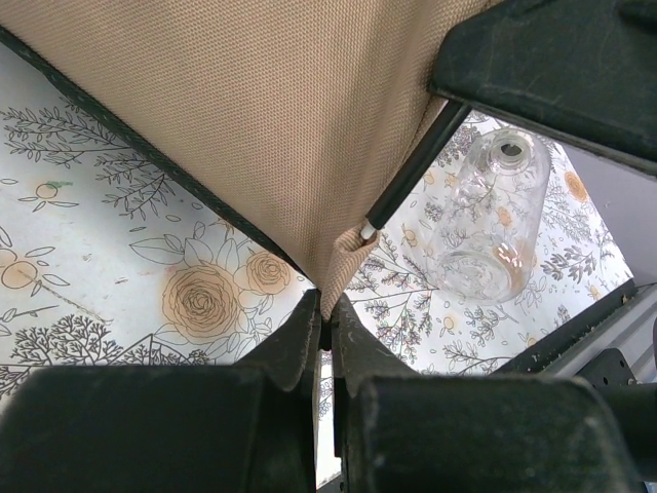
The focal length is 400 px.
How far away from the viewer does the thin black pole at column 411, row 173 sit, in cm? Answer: The camera is 10.5 centimetres from the thin black pole at column 411, row 173.
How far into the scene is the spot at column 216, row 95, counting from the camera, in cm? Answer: I'd estimate 12.1 centimetres.
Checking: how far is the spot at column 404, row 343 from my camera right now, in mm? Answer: Looks like 259 millimetres.
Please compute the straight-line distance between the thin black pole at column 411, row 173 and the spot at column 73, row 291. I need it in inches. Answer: About 6.2 inches, straight-line.
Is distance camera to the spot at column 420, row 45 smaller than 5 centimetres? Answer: no
